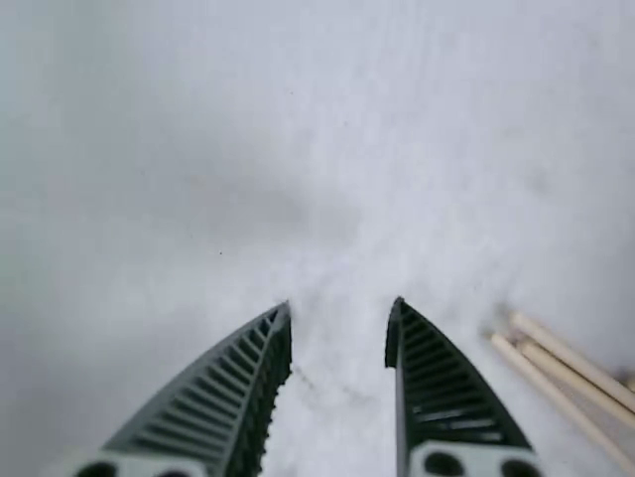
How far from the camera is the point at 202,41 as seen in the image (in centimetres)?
17.2

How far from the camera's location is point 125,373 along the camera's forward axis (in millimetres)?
185

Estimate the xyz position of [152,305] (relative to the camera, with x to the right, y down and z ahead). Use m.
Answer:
(-0.067, 0.027, 0.182)

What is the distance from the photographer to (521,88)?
16.3cm

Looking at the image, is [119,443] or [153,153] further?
[153,153]

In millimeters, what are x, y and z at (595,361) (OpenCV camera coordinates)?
(103, 45, 167)

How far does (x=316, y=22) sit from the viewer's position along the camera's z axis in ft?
0.551

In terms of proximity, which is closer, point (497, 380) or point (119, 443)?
point (119, 443)

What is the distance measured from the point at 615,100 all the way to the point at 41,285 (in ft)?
0.761

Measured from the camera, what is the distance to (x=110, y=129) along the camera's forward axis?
0.583ft

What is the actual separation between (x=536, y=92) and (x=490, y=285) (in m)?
0.072

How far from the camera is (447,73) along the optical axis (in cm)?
16.5

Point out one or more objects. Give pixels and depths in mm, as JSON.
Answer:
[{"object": "loose chopsticks", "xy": [561, 370], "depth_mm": 166}]

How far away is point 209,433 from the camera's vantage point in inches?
3.31

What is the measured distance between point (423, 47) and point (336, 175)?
0.184 ft

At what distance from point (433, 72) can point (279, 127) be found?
6.0 cm

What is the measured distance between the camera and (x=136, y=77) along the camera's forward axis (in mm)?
175
